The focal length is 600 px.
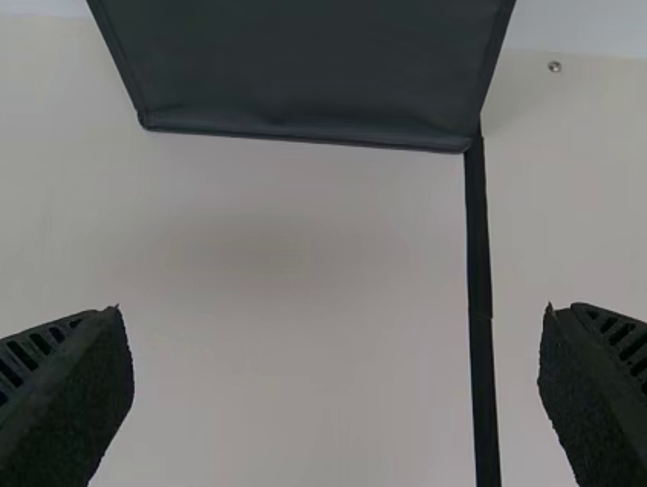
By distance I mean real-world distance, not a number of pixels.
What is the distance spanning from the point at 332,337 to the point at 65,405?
0.372 meters

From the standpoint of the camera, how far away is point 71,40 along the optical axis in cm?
60.7

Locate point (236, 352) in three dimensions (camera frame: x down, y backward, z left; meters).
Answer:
(0.082, -0.453, 0.065)

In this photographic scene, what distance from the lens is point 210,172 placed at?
532 millimetres

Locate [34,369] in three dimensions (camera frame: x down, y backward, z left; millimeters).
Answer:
(20, -97, 45)

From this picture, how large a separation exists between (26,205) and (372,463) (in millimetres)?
349

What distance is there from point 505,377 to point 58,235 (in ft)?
1.218

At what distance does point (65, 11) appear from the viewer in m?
0.620

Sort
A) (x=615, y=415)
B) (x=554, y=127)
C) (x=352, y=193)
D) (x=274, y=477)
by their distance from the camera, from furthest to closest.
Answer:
1. (x=554, y=127)
2. (x=352, y=193)
3. (x=274, y=477)
4. (x=615, y=415)

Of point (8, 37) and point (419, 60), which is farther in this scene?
point (8, 37)

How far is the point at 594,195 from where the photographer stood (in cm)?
51.7

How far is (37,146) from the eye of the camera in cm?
54.8

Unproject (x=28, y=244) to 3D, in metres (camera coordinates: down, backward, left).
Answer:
(0.002, -0.501, 0.234)

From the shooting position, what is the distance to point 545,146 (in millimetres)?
543

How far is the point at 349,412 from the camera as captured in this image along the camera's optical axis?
42.9 centimetres

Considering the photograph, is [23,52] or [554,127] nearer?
[554,127]

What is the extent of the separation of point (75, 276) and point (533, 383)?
363mm

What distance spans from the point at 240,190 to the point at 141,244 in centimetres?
9.2

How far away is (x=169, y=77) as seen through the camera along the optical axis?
1.652 ft

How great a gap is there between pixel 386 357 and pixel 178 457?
16.3 centimetres

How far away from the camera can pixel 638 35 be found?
0.575m

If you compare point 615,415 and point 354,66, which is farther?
point 354,66

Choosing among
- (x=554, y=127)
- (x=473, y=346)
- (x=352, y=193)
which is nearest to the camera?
(x=473, y=346)
